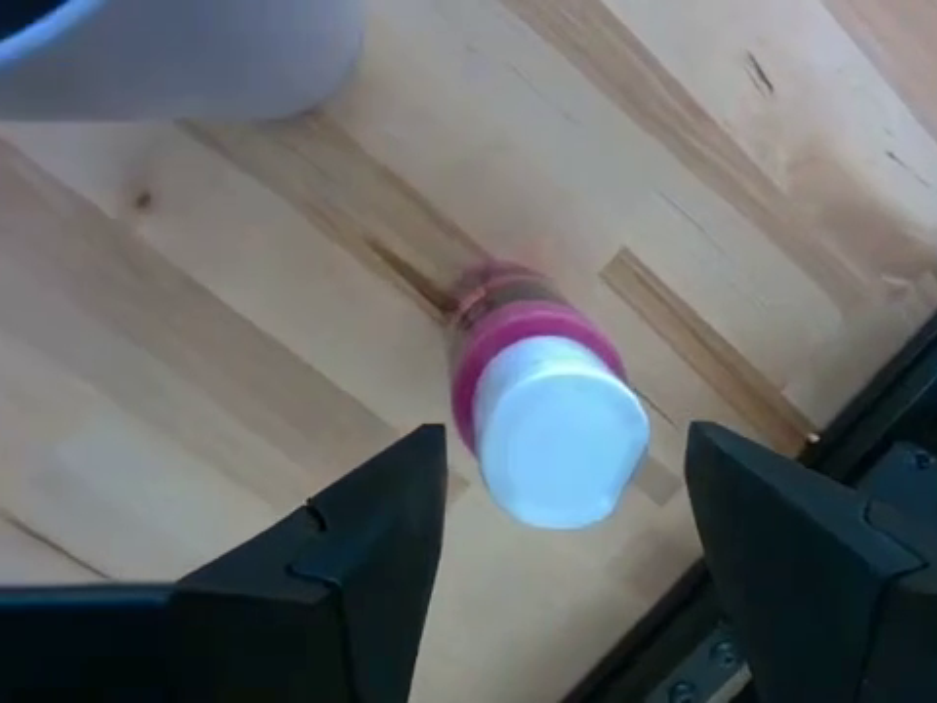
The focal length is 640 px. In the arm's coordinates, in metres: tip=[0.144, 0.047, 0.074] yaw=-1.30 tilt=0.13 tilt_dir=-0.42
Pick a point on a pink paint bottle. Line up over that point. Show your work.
Pink paint bottle: at (553, 428)
Going straight down, the gripper lands at: (583, 454)
Gap right in the picture ≈ -0.007 m
Gap up in the picture ≈ 0.010 m
Picture right, in the arm's axes = (cos(yaw), sin(yaw)) = (cos(-1.30), sin(-1.30)) = (0.267, -0.964)
Picture up, in the arm's axes = (-sin(yaw), cos(yaw)) = (0.964, 0.267)
Move = gap right * picture right + gap up * picture up = -0.007 * (0.267, -0.964) + 0.010 * (0.964, 0.267) = (0.008, 0.009) m
New position = tip + move = (0.144, 0.047) + (0.008, 0.009) = (0.152, 0.056) m
Distance to move = sqrt(0.008^2 + 0.009^2) = 0.012 m
Already lined up (within 0.02 m)? 0.012 < 0.02, so yes
